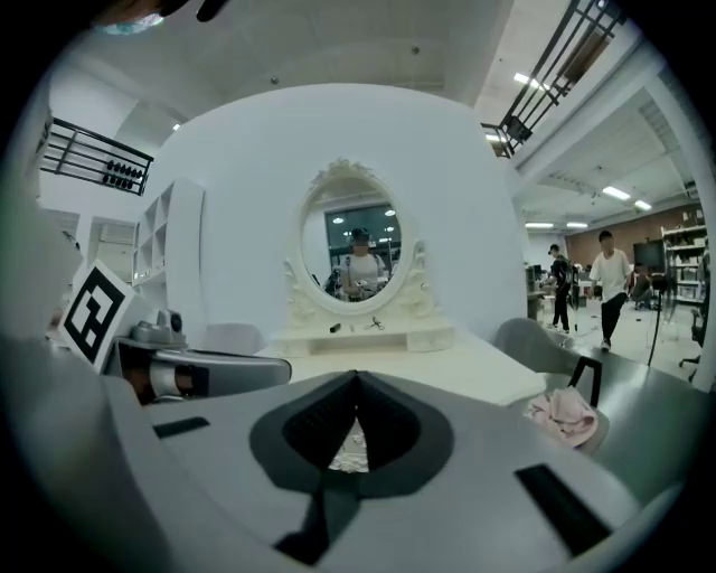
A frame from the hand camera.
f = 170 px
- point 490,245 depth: 640 mm
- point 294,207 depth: 751 mm
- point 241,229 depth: 819 mm
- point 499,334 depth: 591 mm
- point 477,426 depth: 44 mm
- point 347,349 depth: 657 mm
